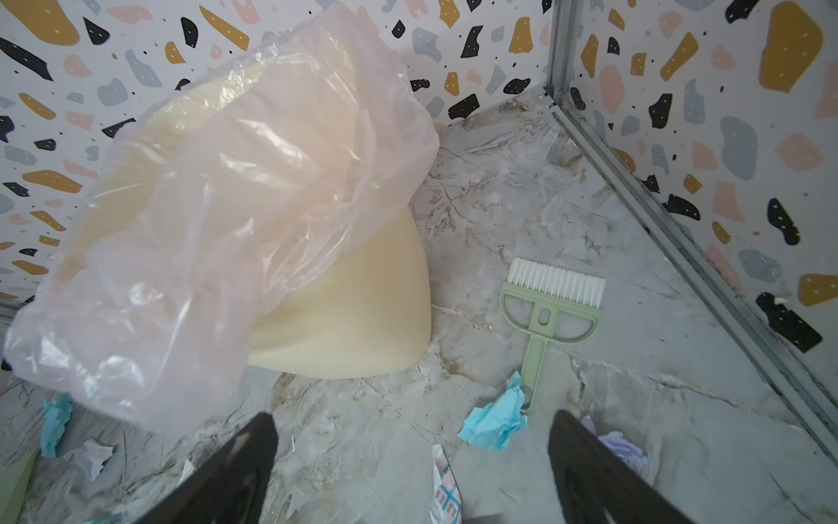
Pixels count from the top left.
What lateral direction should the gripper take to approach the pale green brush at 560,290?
right
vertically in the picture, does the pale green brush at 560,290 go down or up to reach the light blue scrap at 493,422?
down
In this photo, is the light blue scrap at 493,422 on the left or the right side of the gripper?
right
